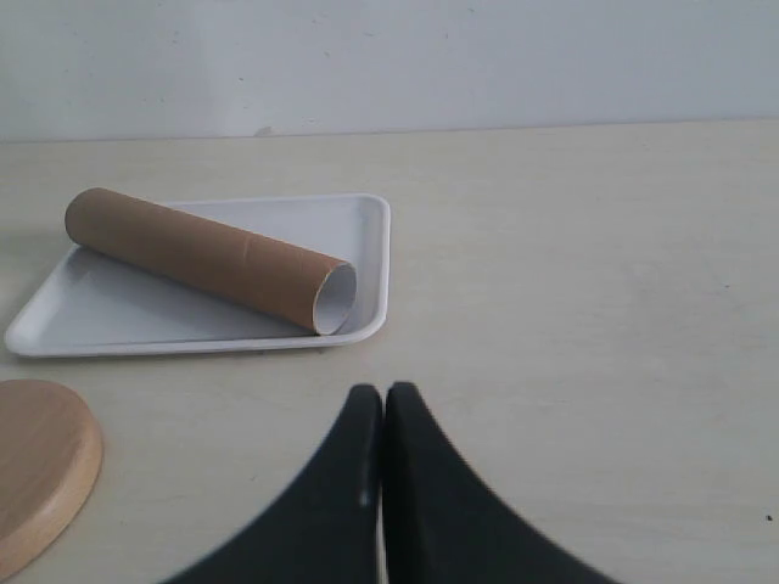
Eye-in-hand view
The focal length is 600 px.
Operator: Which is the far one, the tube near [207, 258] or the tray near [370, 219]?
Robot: The tray
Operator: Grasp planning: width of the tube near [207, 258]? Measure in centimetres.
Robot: ~5.1 centimetres
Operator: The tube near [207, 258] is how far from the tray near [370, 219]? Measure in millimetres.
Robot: ~154 millimetres
